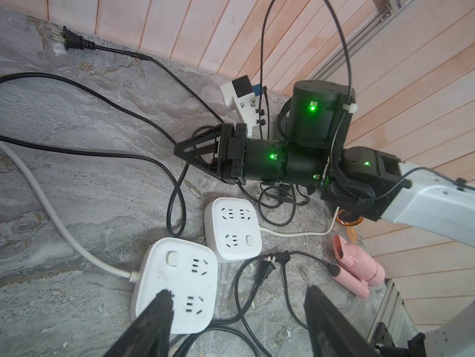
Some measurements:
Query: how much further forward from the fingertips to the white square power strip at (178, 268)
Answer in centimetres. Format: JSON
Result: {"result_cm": 11.3}
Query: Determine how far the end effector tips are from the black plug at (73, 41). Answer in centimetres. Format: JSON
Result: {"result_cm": 41.0}
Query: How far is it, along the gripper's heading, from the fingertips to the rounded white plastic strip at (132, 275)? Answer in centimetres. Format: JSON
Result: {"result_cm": 9.4}
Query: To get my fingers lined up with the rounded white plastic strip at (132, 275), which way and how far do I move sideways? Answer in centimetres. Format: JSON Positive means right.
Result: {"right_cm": -12.0}
